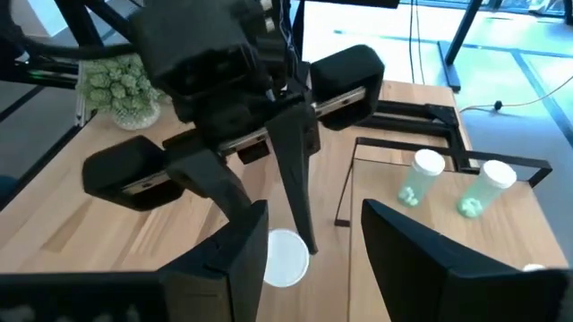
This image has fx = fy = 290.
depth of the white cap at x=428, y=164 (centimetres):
25.7
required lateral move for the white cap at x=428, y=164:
right
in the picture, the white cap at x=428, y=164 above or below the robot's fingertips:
above
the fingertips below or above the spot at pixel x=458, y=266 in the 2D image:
above
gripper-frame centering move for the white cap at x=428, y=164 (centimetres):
right 11.1 / down 3.8
